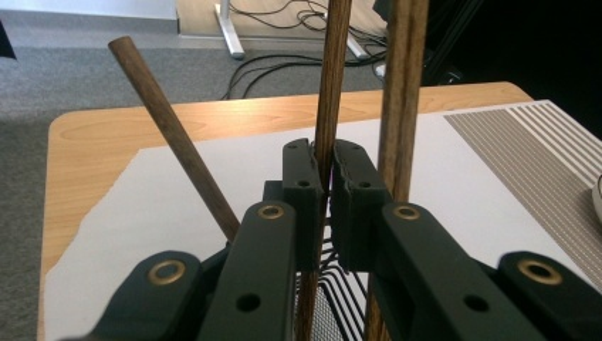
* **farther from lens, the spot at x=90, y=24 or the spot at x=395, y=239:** the spot at x=90, y=24
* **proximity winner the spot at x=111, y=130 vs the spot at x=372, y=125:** the spot at x=111, y=130
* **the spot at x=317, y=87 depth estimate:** 1560 mm
